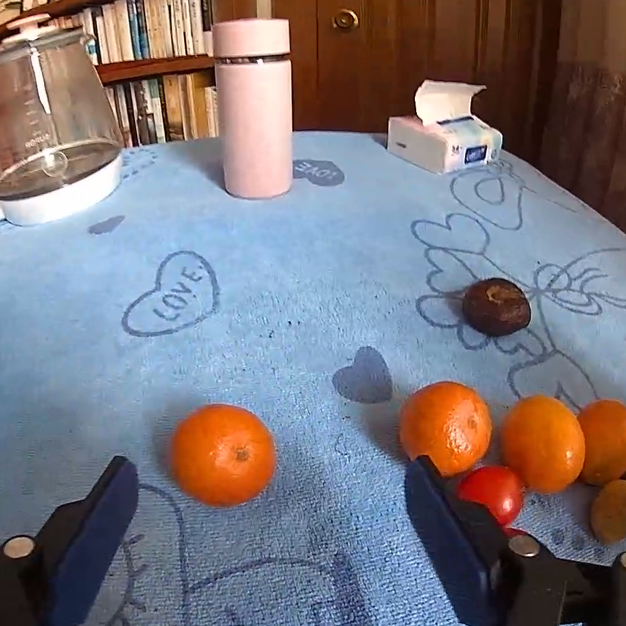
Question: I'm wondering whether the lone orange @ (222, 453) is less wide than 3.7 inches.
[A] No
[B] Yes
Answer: [B]

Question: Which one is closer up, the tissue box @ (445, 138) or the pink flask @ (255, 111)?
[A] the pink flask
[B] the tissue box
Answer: [A]

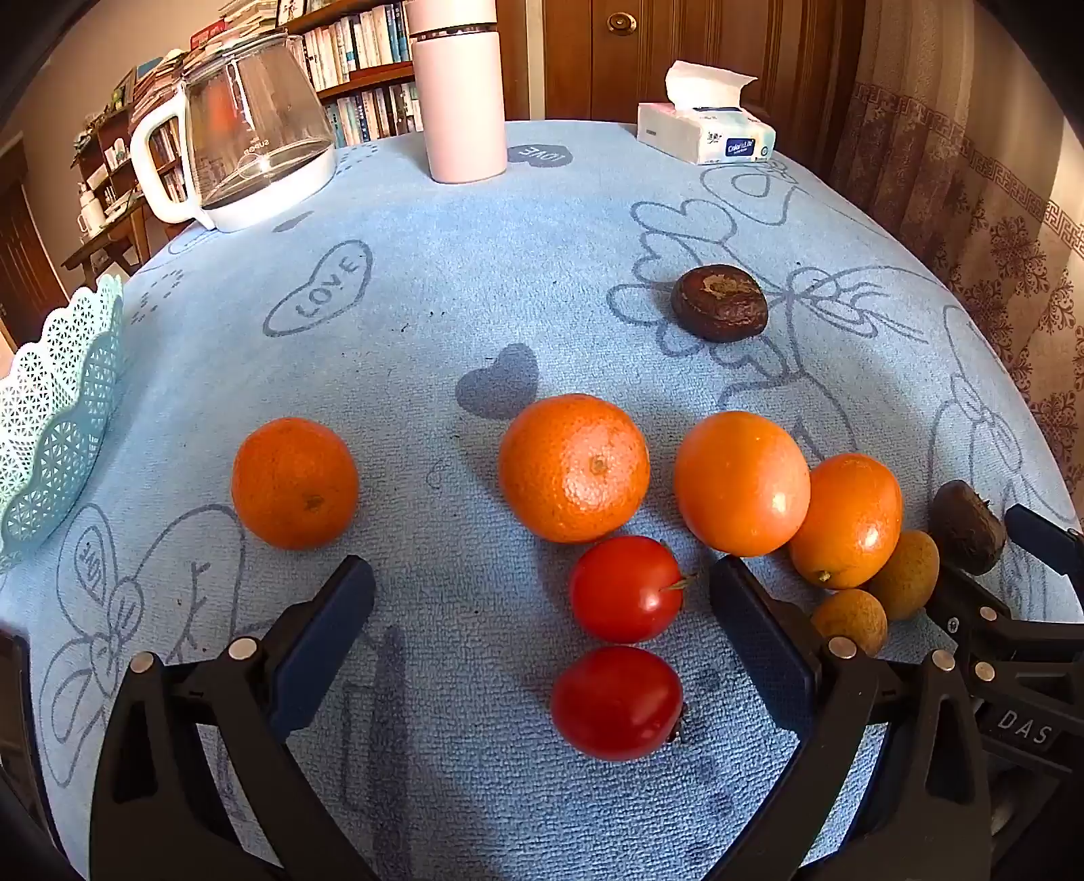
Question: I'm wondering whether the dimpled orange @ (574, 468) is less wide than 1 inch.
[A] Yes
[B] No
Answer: [B]

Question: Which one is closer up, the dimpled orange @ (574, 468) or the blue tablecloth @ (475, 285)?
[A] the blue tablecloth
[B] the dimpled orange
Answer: [B]

